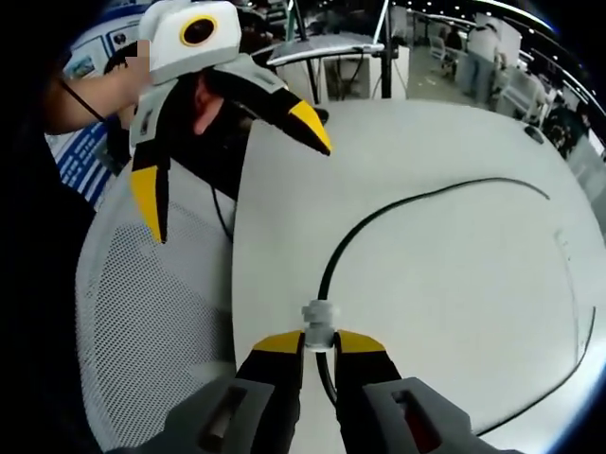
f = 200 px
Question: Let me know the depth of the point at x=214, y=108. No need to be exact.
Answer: Roughly 6 inches.

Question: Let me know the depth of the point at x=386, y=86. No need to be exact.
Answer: Roughly 18 inches.

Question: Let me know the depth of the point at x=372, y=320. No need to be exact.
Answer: Roughly 7 inches.

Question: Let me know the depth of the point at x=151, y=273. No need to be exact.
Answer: Roughly 7 inches.

